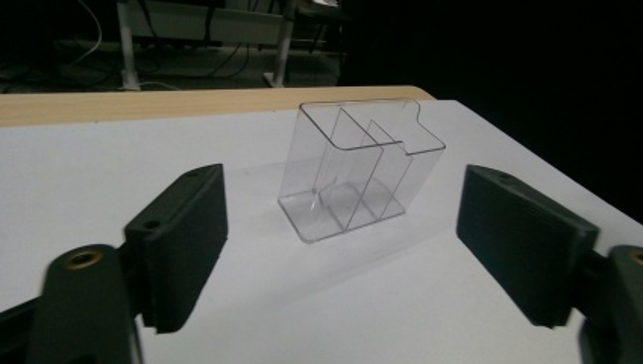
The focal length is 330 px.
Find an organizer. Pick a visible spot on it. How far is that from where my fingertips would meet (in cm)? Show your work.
Where the fingertips would meet: at (351, 188), depth ≈ 11.2 cm
Organizer: at (357, 172), depth ≈ 24.9 cm
Forward = object depth - fingertip depth = 24.9 - 11.2 = 13.7 cm
Right of the fingertips ≈ 1.7 cm
Down from the fingertips ≈ -1.0 cm
Straight-line distance = √(forward² + right² + down²) = √(13.7² + 1.7² + (-1.0)²) = 13.8 cm
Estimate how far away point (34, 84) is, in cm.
137.7
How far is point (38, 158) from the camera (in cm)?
27.9
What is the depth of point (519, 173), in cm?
47.9
